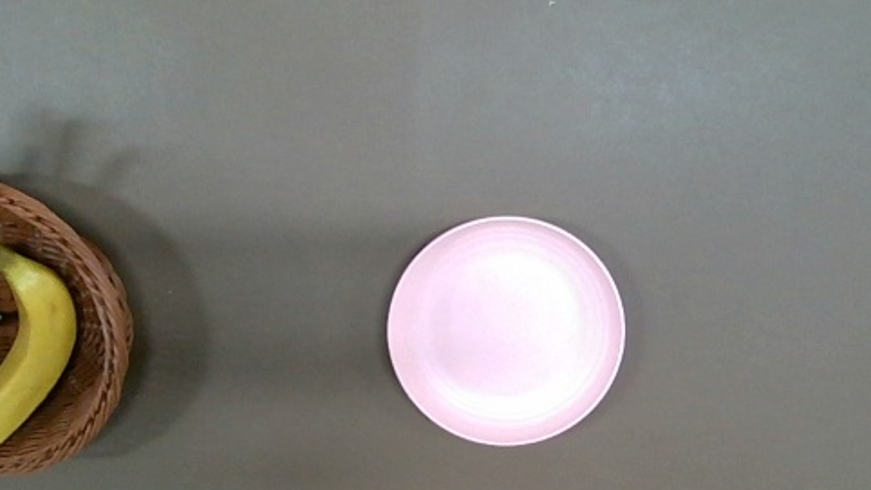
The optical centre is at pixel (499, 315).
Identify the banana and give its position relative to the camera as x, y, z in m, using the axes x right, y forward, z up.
-0.368, 0.550, -0.037

